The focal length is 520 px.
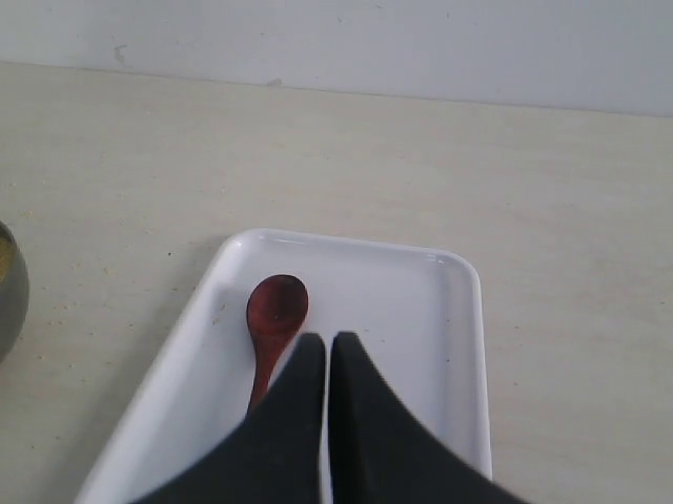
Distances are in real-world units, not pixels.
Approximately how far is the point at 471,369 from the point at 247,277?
17.3 cm

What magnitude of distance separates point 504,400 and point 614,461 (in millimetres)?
62

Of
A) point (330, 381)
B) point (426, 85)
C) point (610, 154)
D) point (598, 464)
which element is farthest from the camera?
point (426, 85)

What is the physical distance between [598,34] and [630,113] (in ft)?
0.388

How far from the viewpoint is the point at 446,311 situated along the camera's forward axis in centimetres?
36.8

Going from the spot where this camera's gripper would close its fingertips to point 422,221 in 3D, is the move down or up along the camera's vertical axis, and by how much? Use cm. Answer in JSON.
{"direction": "up", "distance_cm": 4.1}

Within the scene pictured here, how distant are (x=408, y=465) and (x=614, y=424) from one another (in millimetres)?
287

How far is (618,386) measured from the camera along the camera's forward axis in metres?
0.319

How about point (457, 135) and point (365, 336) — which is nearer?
point (365, 336)

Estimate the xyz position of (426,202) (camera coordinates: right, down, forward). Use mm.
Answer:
(85, -28, 484)

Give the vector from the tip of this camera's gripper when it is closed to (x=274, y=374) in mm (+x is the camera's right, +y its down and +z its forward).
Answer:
(-36, 56, 201)

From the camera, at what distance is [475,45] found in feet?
2.065

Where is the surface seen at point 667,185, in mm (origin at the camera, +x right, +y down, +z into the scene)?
(327, -46, 515)

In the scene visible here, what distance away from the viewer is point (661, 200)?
493 millimetres

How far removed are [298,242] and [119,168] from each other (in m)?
0.221

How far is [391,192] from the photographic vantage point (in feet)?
1.627

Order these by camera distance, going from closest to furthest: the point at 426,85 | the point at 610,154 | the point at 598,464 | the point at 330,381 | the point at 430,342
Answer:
the point at 330,381
the point at 598,464
the point at 430,342
the point at 610,154
the point at 426,85

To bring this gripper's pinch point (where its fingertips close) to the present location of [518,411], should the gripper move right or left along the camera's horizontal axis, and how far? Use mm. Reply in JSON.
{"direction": "right", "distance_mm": 108}

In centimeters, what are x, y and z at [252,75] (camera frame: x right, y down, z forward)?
(-10.8, -20.7, 68.6)

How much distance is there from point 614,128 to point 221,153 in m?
0.459

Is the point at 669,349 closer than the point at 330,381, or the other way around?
the point at 330,381

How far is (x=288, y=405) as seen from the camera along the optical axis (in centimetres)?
8.4

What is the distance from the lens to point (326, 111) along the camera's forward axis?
0.644 metres

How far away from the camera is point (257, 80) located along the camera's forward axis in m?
0.691

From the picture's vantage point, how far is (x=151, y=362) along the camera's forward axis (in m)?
0.327

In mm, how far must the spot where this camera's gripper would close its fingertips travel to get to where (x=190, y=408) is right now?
210

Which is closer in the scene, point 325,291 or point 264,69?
point 325,291
